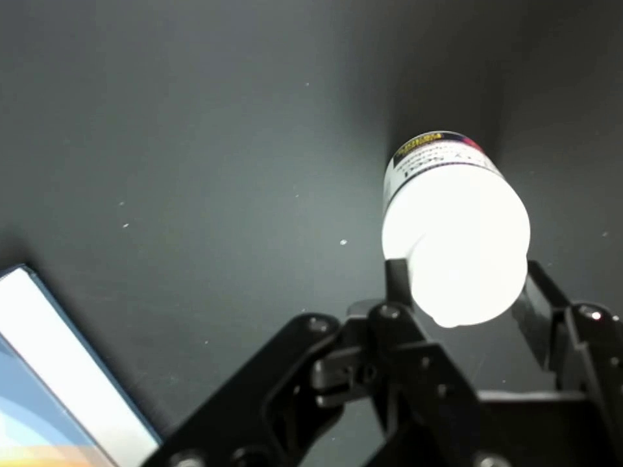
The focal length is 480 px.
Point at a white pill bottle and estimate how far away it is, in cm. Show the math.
Position in the image: (453, 205)
Endpoints: (381, 229), (529, 229)
Span in pixels = 529 - 381 = 148 px
True span: about 5.2 cm
Distance = focal length * true span / span in pixels = 480 * 5.2 / 148 = 16.9 cm
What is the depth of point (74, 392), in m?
0.275
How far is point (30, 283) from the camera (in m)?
0.273
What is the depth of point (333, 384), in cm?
11.7
